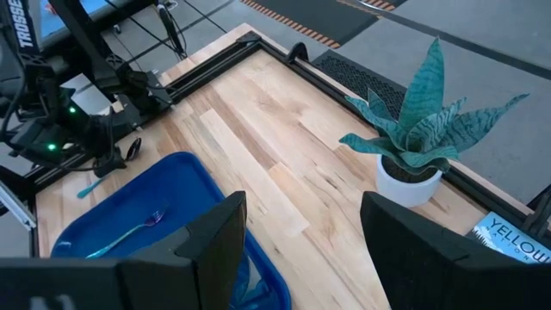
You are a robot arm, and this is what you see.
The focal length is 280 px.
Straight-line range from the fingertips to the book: 44.7 cm.
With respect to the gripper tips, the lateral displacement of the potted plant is 18.7 cm right.
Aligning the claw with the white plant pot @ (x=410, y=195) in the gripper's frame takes 19.6 cm right and 15.3 cm down.
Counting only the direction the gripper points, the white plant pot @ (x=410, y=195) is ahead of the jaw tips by 29.7 cm.
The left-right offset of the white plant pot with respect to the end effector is 19.6 cm right.
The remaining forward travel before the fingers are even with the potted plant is 27.1 cm.
